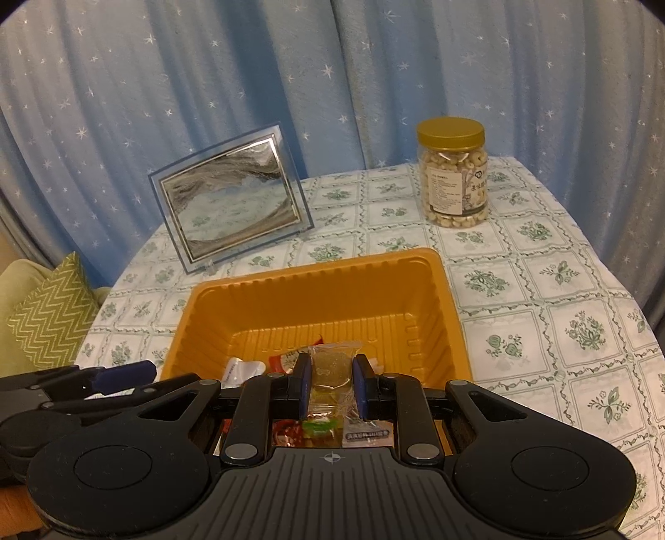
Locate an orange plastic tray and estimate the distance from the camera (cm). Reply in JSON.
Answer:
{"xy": [316, 266], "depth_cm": 30.8}

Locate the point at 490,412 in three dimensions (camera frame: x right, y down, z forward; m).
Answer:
(0.044, 0.035, 0.073)

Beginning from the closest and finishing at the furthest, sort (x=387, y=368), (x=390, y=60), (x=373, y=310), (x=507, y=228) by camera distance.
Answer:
1. (x=387, y=368)
2. (x=373, y=310)
3. (x=507, y=228)
4. (x=390, y=60)

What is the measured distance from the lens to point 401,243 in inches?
16.16

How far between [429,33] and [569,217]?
430 mm

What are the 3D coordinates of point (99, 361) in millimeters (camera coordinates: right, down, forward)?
(-365, 117, 377)

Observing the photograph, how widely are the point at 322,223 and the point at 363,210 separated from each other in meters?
0.07

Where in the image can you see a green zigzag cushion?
(50,316)

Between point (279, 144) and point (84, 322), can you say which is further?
point (84, 322)

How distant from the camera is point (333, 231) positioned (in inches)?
18.31

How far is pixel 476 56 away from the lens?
42.3 cm

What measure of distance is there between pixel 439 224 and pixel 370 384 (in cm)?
37.4

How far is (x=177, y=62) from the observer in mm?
483

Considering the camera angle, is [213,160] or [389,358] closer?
[389,358]

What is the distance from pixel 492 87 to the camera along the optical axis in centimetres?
45.9

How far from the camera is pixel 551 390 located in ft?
0.72

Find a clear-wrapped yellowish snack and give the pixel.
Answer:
(331,370)

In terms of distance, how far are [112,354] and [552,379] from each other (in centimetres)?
56.4

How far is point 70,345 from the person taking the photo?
0.69 meters

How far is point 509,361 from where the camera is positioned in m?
0.26
